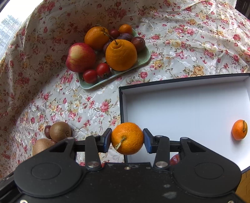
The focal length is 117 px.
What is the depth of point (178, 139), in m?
0.19
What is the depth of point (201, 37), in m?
0.23
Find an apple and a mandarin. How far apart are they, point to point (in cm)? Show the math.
Apple: at (80, 57), depth ≈ 21.9 cm
Mandarin: at (127, 138), depth ≈ 11.3 cm
Difference across the image ≈ 16.6 cm
Depth difference = 21.9 - 11.3 = 10.6 cm
Distance = √(difference across the image² + depth difference²) = √(16.6² + 10.6²) = 19.7 cm
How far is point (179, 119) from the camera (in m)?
0.20
